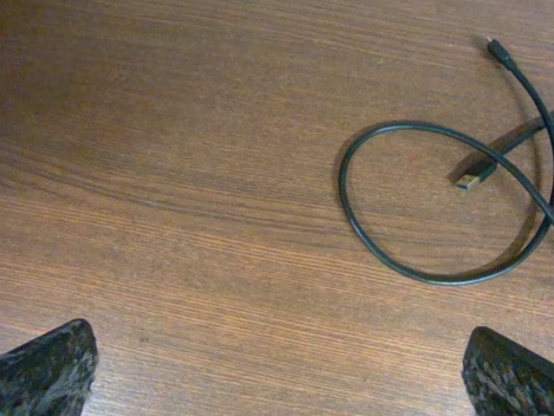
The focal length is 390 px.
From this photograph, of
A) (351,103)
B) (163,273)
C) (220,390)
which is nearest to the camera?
(220,390)

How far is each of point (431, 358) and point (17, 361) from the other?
0.26 metres

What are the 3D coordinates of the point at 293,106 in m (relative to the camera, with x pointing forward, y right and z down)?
(0.317, 0.014, -0.083)

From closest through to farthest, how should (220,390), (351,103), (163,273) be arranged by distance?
(220,390), (163,273), (351,103)

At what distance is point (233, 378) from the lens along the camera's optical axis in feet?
0.89

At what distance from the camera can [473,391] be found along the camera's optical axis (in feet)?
0.30

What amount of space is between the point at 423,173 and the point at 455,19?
0.15 metres

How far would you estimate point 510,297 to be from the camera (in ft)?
0.90

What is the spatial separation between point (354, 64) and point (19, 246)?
0.31 meters

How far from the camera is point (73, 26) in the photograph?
1.130 ft

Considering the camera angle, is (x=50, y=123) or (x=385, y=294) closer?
(x=385, y=294)

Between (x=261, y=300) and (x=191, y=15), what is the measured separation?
0.25m

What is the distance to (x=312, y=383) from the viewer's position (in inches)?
10.56

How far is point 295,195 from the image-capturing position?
11.80 inches

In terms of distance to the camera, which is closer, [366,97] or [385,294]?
[385,294]

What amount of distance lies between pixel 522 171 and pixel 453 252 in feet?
0.29

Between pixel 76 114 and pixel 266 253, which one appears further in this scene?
pixel 76 114

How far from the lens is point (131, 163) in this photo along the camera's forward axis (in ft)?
1.02

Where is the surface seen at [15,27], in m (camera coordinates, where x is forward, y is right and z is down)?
(0.347, -0.233, -0.161)

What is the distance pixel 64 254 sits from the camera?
0.977 ft

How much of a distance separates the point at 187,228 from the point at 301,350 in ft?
0.41

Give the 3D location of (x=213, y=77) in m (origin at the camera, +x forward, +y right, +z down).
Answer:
(0.326, -0.054, -0.111)

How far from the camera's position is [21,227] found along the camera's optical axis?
30.4cm
